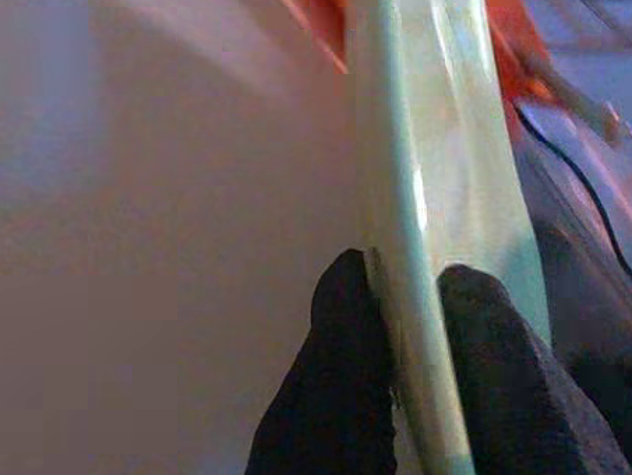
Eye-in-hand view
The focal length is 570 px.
The estimated depth of the point at 303,59 from the camera is 23.0cm.
Relative to the camera, the point at 6,316 sits at a depth of 10.5cm.
The point at 603,239 appears at a camera distance of 45.6cm.
The distance between the lens and the point at 34,341 is 10.6cm.
